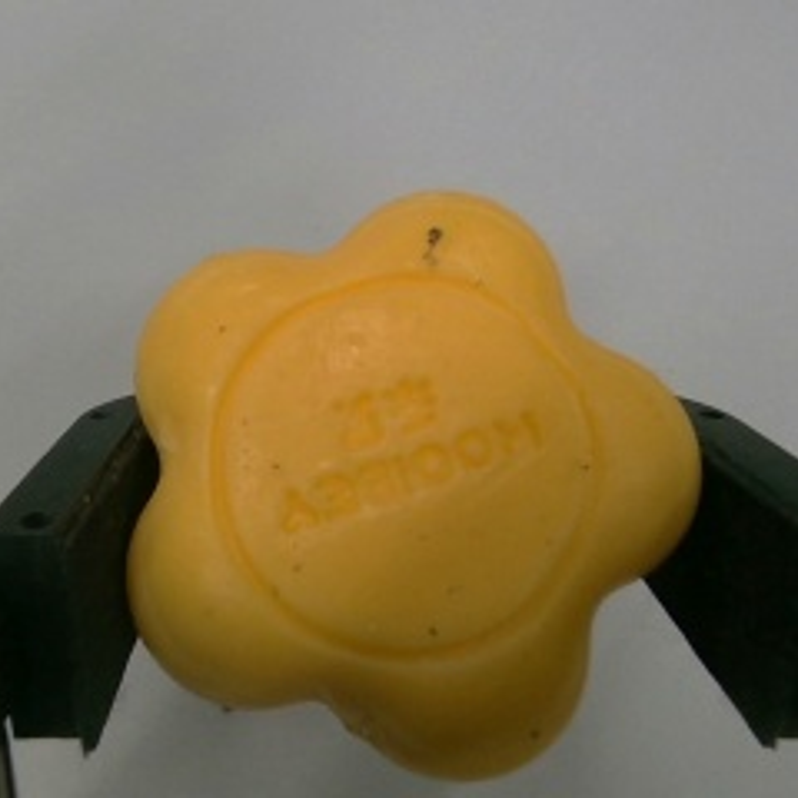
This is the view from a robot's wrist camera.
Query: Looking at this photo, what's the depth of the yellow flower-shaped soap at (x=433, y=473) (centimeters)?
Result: 6.8
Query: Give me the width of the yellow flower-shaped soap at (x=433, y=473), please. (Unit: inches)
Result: 2.3
